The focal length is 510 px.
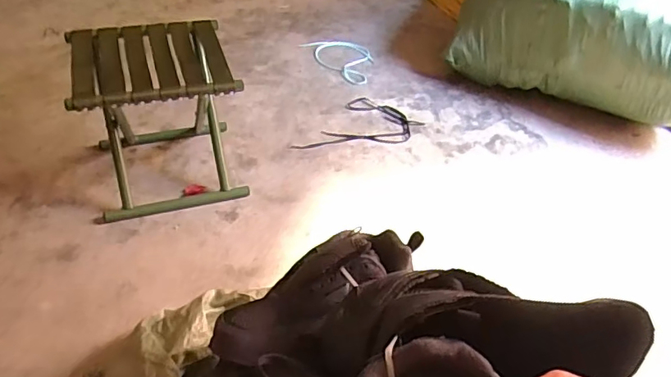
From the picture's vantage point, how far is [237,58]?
1597mm

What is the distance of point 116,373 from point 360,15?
153.4cm

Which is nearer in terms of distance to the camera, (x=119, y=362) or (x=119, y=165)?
(x=119, y=362)

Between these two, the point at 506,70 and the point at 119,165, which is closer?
the point at 119,165

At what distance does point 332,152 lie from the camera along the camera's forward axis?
51.22 inches

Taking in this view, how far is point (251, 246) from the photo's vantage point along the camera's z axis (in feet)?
3.42

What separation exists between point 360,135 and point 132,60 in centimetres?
59.4

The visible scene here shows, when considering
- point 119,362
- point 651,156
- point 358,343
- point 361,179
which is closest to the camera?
point 358,343

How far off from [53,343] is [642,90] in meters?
1.48

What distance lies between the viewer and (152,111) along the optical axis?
132.3 cm

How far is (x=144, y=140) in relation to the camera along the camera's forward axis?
127.0cm

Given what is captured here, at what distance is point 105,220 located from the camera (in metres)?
1.06

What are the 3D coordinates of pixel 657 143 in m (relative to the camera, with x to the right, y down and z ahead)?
(0.900, -0.125, 1.420)

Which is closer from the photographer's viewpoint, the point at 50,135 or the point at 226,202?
the point at 226,202

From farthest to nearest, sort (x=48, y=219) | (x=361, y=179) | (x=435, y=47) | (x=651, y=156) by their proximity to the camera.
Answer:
(x=435, y=47) → (x=651, y=156) → (x=361, y=179) → (x=48, y=219)

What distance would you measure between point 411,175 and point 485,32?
0.52 metres

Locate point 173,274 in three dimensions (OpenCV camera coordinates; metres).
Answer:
(-0.315, 0.167, 0.988)

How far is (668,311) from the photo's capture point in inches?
45.63

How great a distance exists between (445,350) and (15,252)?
95.0 cm

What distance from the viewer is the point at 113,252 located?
3.323ft

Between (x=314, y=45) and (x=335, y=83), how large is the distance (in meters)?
0.23

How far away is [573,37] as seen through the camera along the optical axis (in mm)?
1343

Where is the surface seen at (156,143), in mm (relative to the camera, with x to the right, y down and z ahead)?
(-447, -113, 1266)
